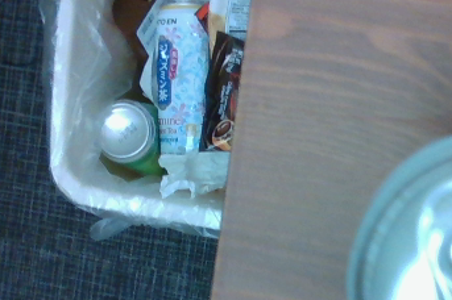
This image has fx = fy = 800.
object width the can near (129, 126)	0.049 meters
